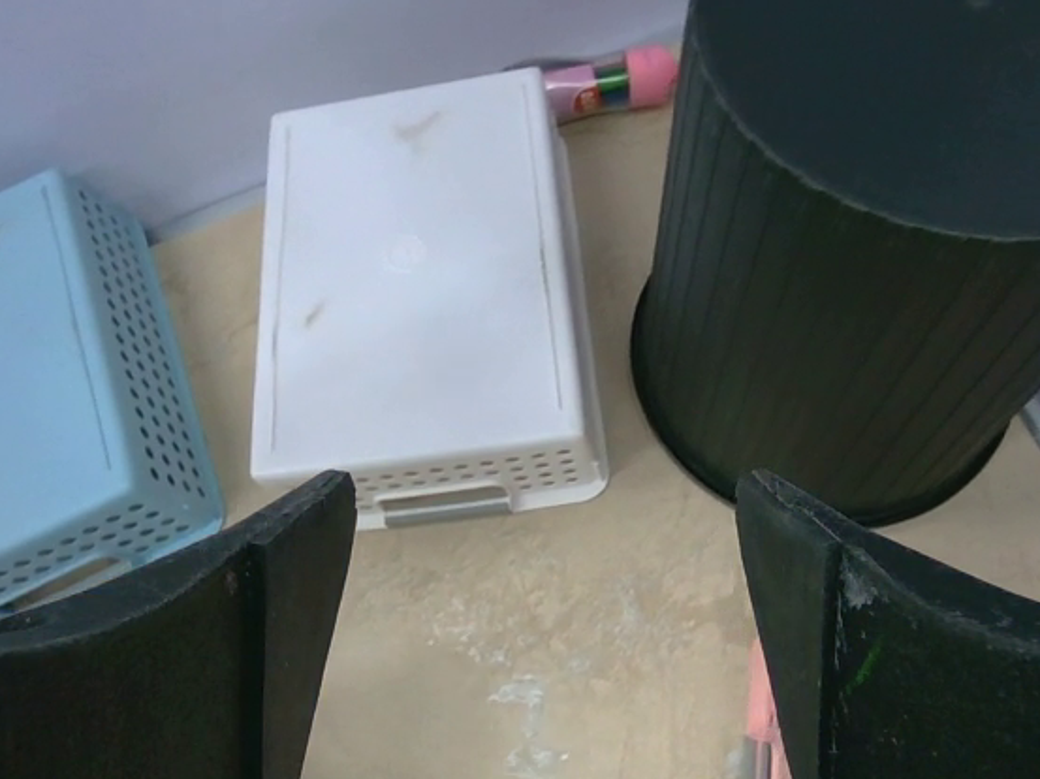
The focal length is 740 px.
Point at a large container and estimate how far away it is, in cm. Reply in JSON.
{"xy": [899, 221], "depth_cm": 20.7}
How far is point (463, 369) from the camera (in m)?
0.416
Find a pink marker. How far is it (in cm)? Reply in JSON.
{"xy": [627, 79], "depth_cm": 54.3}
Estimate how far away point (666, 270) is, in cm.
34.8
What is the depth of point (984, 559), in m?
0.424
